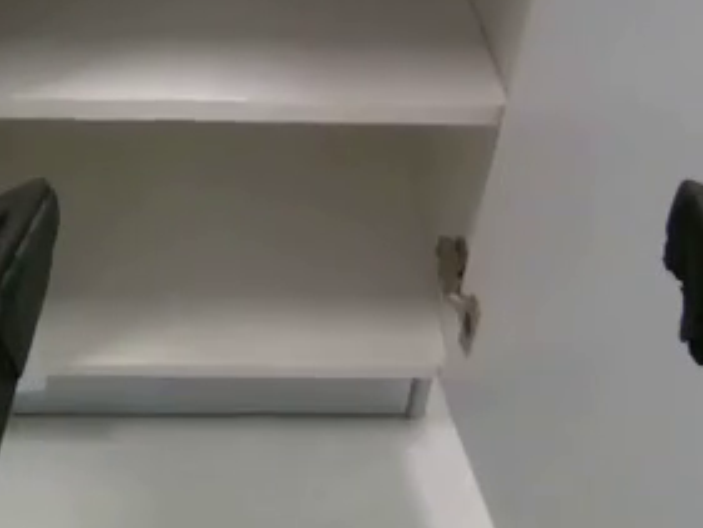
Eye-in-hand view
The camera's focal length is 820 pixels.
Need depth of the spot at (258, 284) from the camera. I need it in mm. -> 776 mm
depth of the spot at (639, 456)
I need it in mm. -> 444 mm
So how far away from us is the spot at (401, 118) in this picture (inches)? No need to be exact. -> 22 in
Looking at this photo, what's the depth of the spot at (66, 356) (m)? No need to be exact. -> 0.71 m
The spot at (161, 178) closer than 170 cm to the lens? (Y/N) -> Y
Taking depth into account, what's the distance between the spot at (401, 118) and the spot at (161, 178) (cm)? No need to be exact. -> 37 cm
